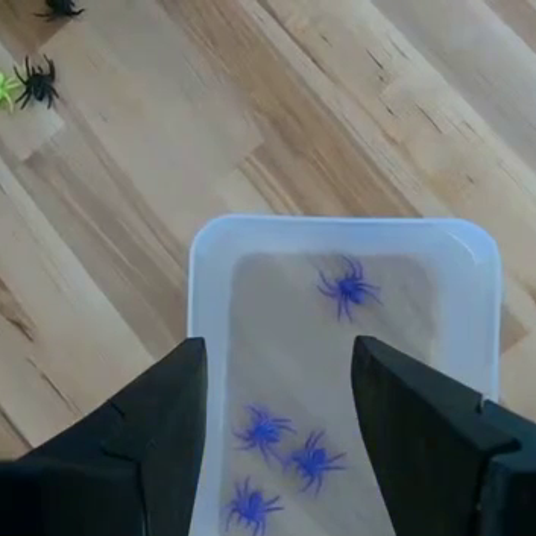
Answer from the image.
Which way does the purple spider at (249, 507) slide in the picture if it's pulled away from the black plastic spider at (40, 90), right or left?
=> right
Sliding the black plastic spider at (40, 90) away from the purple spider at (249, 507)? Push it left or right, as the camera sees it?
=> left
